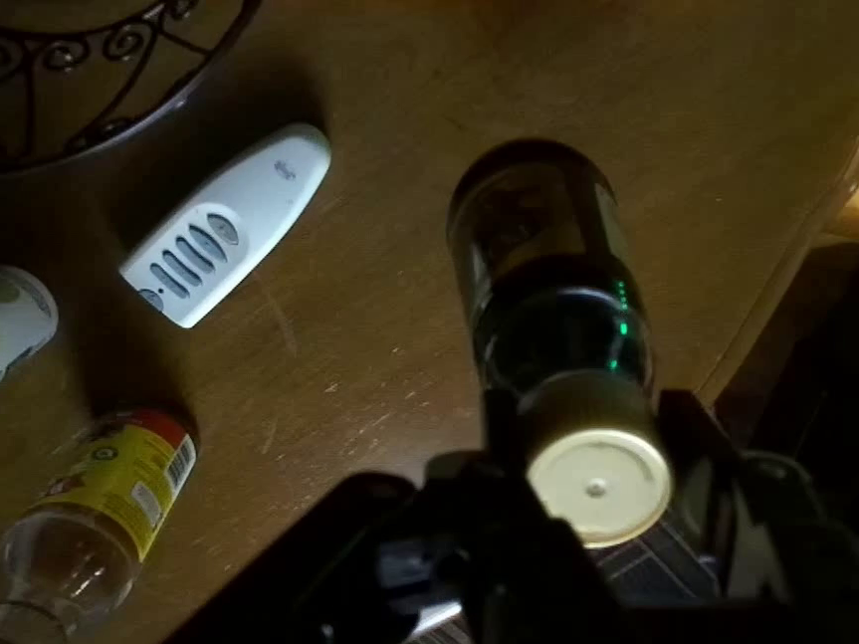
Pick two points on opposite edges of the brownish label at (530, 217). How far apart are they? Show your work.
Real span ≈ 3.9 cm
Endpoints: (458, 252), (572, 197)
Span in the image = √((572 − 458)² + (252 − 197)²) = 127 px
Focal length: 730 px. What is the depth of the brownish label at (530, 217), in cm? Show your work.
Distance = focal length × real span ÷ span in the image = 730 × 3.9 ÷ 127 = 22.4 cm
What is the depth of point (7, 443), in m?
0.458
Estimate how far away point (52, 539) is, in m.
0.334
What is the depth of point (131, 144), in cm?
37.8
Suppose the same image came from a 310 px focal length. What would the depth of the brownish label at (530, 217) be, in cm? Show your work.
Distance = focal length × real span ÷ span in the image = 310 × 3.9 ÷ 127 = 9.5 cm
